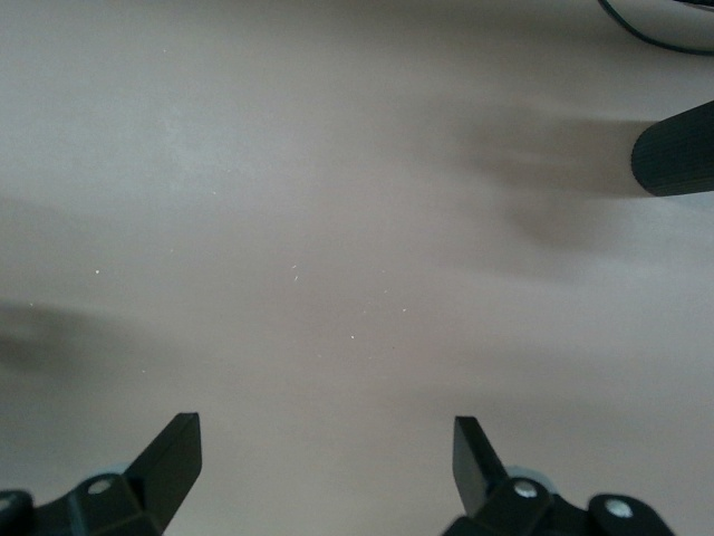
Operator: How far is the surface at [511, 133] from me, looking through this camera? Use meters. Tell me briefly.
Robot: Looking through the camera, the surface at [511, 133] is about 0.545 m away.
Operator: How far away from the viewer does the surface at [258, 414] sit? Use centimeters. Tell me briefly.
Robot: The z-distance from the camera to the surface at [258, 414] is 58.6 cm.
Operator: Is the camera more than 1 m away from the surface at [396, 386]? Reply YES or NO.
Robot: NO.
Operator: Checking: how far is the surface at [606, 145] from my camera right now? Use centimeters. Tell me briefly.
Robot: The distance from the camera to the surface at [606, 145] is 54.4 cm.
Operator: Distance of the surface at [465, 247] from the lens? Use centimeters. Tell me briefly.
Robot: From the viewpoint of this photo, the surface at [465, 247] is 55.9 cm away.
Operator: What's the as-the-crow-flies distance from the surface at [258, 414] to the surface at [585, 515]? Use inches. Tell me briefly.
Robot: From the surface at [258, 414] to the surface at [585, 515] it is 21.3 in.
